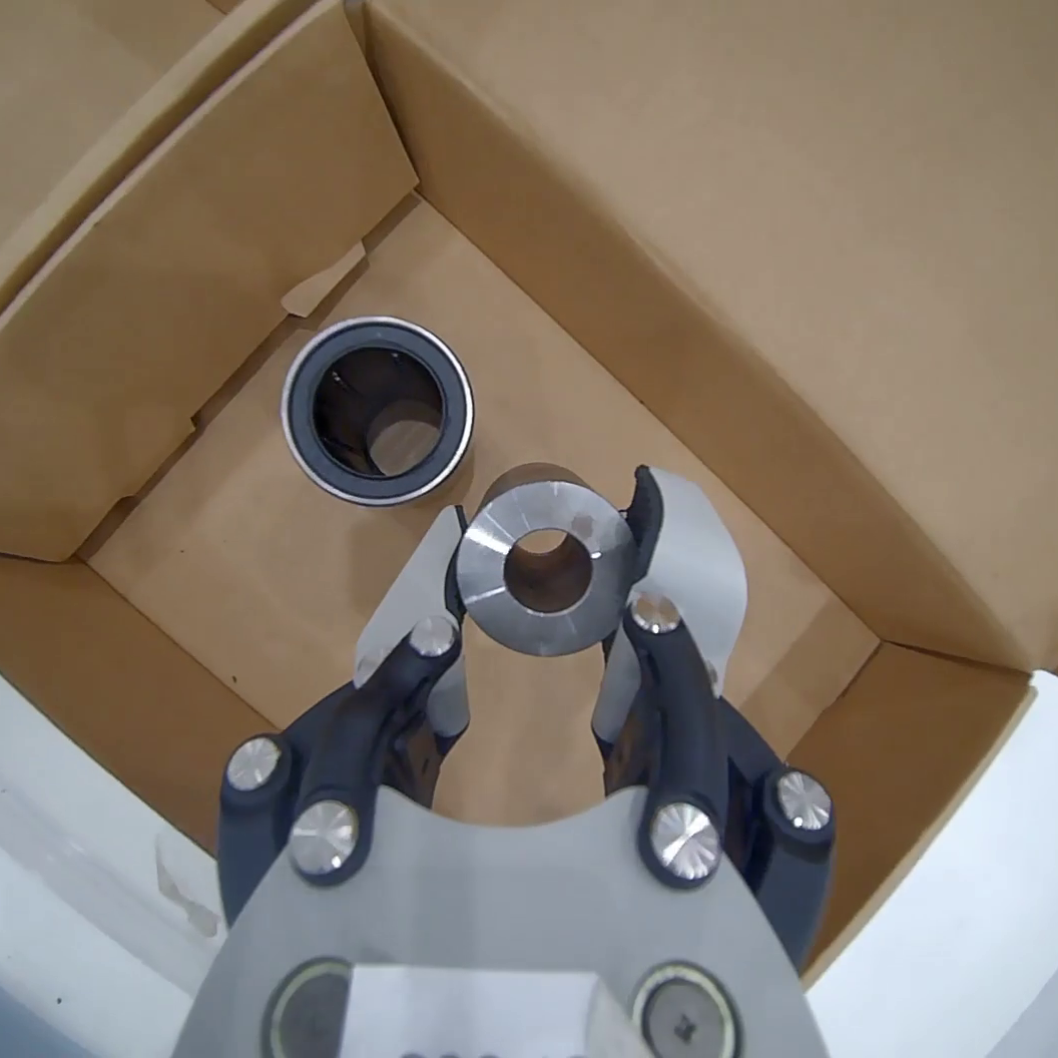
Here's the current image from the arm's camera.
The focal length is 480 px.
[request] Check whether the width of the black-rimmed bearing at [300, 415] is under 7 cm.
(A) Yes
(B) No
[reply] A
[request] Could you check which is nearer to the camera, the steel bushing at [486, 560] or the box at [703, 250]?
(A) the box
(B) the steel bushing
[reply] B
